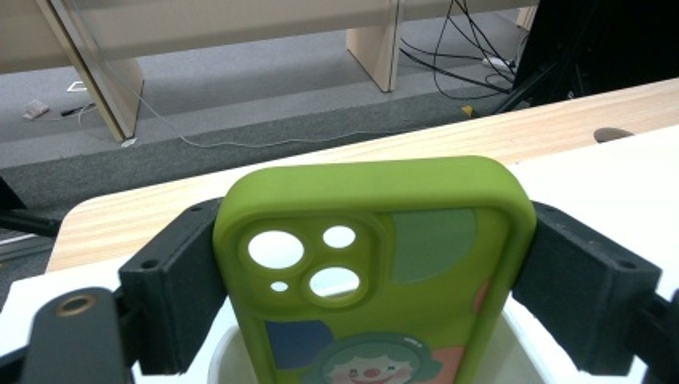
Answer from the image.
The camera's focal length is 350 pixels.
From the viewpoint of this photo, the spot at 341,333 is 9 cm away.
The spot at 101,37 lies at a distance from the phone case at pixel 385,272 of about 156 cm.
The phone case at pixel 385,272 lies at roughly 8 cm from the camera.
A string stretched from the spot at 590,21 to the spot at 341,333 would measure 141 cm.
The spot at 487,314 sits 9 cm from the camera.
